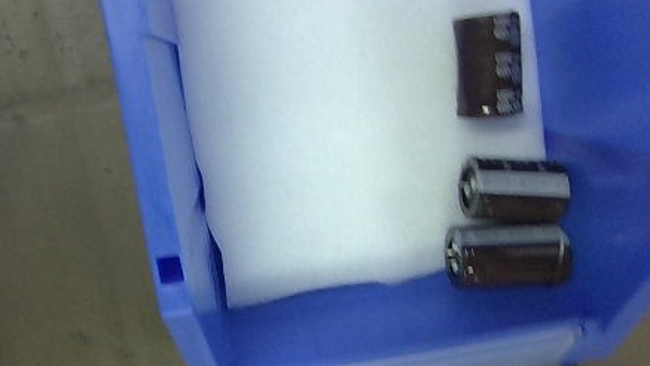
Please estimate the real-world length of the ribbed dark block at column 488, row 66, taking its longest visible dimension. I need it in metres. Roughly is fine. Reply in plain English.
The longest measurement of the ribbed dark block at column 488, row 66 is around 0.05 metres.
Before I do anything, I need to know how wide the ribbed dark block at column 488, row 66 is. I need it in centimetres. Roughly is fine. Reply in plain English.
The estimated width of the ribbed dark block at column 488, row 66 is 3 centimetres.
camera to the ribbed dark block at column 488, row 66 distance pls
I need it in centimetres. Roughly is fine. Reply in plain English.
Measured from the camera, the ribbed dark block at column 488, row 66 is 32 centimetres away.
